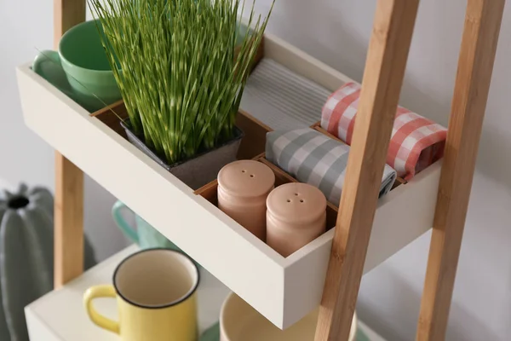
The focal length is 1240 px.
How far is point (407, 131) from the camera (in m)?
1.067
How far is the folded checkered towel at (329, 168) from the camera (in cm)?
105.5
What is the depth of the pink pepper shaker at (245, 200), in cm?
102.9
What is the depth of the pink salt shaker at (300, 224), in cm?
100.0
